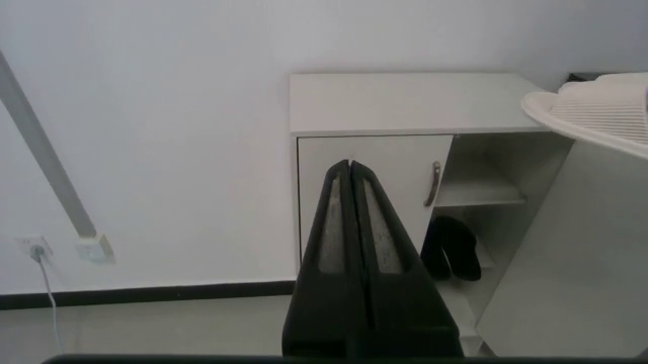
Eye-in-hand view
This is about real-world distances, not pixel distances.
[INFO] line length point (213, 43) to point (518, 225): 72 cm
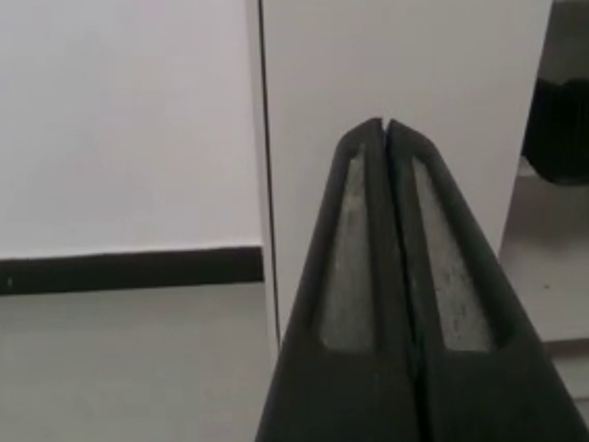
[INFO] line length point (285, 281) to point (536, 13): 34 cm
